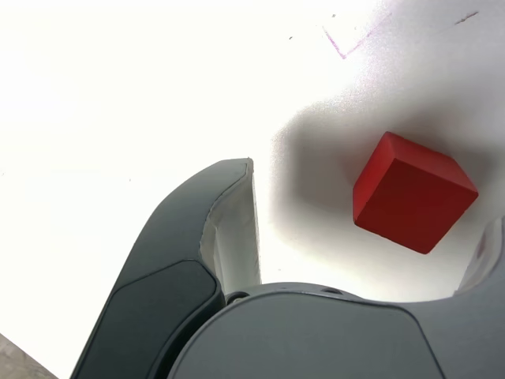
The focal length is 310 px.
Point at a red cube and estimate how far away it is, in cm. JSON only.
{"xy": [413, 191], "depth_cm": 13.9}
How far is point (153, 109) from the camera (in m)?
0.203
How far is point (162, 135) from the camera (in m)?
0.210
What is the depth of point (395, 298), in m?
0.219
